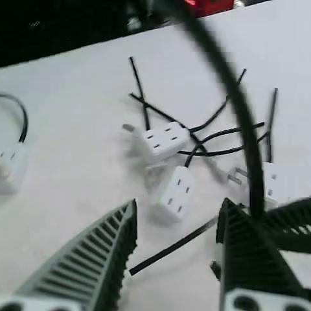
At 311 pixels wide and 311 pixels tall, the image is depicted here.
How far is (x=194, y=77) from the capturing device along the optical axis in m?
0.403

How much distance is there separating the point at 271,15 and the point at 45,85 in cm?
39.3

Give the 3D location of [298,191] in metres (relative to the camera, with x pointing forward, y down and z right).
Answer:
(0.293, 0.036, 0.142)

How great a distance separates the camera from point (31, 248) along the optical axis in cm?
26.3

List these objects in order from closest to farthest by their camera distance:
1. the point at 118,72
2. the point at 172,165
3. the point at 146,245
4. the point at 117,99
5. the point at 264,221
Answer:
1. the point at 264,221
2. the point at 146,245
3. the point at 172,165
4. the point at 117,99
5. the point at 118,72

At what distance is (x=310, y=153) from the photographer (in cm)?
32.1

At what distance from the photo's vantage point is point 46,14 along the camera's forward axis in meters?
0.601

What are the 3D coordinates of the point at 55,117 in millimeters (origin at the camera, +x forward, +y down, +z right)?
(361, -48, -124)

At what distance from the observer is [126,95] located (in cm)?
38.3

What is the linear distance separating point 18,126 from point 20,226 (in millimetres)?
134

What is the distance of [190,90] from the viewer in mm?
386

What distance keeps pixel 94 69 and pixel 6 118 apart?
136mm

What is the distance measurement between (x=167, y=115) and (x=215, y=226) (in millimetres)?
145

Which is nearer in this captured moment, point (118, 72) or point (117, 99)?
point (117, 99)

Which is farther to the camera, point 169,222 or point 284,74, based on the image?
point 284,74

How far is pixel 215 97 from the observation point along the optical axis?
0.379 m

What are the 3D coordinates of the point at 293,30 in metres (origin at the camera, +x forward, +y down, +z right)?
(0.475, -0.202, 0.223)

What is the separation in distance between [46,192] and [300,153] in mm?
272

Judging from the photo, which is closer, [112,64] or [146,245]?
[146,245]

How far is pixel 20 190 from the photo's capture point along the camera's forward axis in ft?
0.983

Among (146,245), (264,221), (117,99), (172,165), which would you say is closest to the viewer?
(264,221)

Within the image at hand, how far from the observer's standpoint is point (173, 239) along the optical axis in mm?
265

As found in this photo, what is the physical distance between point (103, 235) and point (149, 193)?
0.193 metres
